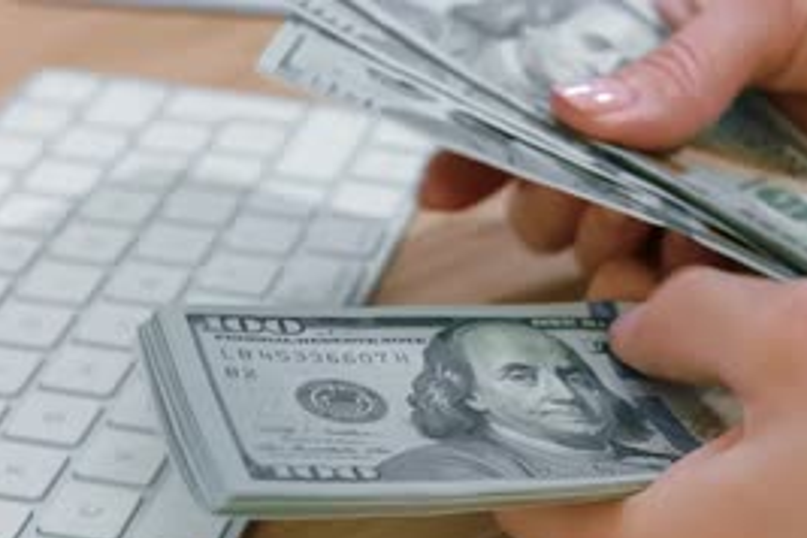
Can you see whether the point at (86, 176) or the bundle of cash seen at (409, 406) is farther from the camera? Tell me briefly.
The more distant is the point at (86, 176).
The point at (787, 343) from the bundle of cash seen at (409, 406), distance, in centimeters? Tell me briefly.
~7.1 cm
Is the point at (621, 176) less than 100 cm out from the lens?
yes
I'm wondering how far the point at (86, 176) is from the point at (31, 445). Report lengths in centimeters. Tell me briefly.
About 11.9 cm.
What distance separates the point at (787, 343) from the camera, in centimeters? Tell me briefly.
Approximately 52.4 cm.
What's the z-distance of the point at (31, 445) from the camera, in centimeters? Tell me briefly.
57.0 cm from the camera.
